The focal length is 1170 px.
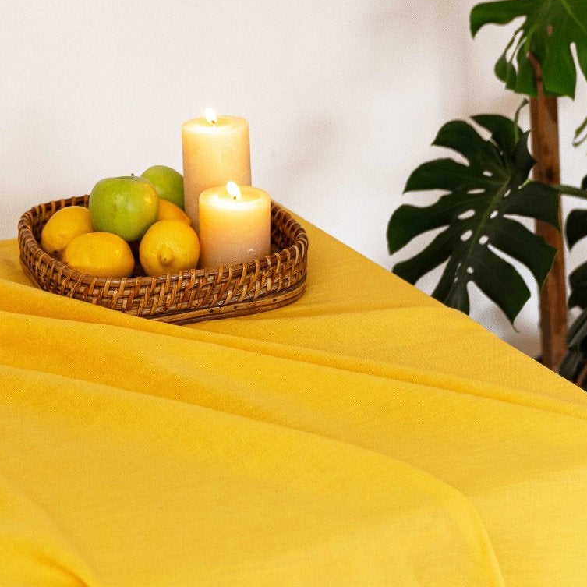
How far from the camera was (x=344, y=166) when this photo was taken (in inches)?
75.6

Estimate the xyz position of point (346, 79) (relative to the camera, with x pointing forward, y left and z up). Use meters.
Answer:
(1.87, -0.09, 0.34)

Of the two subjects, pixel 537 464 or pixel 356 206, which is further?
pixel 356 206

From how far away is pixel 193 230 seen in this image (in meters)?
1.18

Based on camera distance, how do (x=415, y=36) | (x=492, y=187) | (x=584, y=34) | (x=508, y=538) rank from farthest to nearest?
(x=415, y=36), (x=492, y=187), (x=584, y=34), (x=508, y=538)

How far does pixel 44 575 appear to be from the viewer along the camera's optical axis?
0.77 meters

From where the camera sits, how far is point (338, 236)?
1961 millimetres

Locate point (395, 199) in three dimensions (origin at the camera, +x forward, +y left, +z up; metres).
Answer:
(1.98, -0.17, 0.16)

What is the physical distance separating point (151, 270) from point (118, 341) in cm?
13

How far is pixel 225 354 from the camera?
1.02 metres

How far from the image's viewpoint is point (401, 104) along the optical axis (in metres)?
1.93

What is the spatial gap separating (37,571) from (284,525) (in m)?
0.17

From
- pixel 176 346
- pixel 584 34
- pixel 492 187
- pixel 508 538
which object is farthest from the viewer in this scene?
pixel 492 187

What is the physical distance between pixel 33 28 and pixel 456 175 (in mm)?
630

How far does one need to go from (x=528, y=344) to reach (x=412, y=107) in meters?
0.54

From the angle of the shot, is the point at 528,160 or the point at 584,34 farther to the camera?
the point at 528,160

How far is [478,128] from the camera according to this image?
2023 millimetres

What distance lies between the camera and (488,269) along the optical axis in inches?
60.0

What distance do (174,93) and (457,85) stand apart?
51 centimetres

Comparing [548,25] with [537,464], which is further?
[548,25]

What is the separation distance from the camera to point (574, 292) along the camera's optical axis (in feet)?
5.12

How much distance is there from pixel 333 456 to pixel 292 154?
105 cm

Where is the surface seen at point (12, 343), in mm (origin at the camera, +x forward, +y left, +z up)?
(1071, 260, -47)
